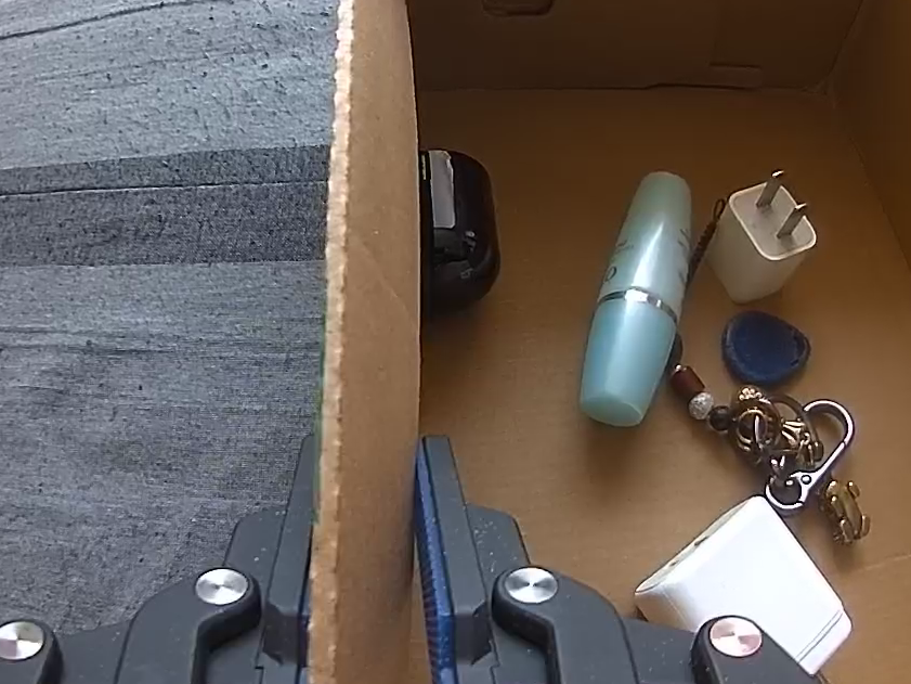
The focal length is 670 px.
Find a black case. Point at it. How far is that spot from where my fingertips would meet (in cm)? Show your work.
Where the fingertips would meet: at (367, 460), depth ~ 13.1 cm
Black case: at (455, 232), depth ~ 19.2 cm
Ahead = object depth - fingertip depth = 19.2 - 13.1 = 6.1 cm
Right of the fingertips ~ 2.5 cm
Down from the fingertips ~ -5.1 cm
Straight-line distance = sqrt(ahead**2 + right**2 + down**2) = sqrt(6.1**2 + 2.5**2 + (-5.1)**2) = 8.3 cm
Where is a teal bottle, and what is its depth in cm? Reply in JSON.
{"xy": [634, 296], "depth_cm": 18.2}
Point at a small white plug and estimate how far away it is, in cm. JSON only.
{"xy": [765, 235], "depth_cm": 18.3}
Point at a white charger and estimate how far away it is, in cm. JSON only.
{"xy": [743, 584], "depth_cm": 13.7}
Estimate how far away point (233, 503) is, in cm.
18.7
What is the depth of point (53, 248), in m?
0.245
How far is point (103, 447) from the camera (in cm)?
20.0
